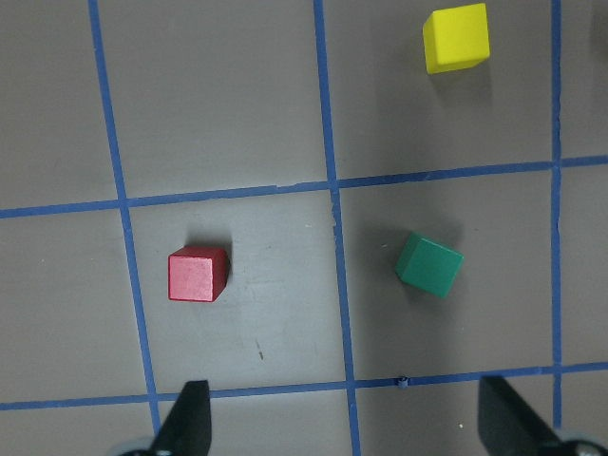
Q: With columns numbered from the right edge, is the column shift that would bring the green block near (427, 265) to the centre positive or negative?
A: Positive
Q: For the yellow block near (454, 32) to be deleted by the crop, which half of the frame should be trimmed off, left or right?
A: Right
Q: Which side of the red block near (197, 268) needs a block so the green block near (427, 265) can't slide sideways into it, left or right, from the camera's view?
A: Right
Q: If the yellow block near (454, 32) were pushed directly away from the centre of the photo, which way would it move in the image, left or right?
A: Right
